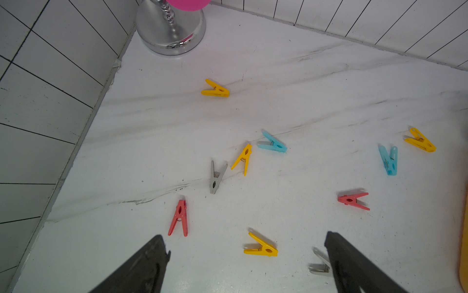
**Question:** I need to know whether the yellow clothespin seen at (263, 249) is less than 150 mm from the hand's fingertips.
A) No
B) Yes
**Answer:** A

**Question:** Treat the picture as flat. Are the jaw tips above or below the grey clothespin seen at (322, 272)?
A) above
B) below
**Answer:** A

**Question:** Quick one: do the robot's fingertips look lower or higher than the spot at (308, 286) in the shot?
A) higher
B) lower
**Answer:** A

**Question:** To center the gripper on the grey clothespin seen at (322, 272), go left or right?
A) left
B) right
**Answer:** B

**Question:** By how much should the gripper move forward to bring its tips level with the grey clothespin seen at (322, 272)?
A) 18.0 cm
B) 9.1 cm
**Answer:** B

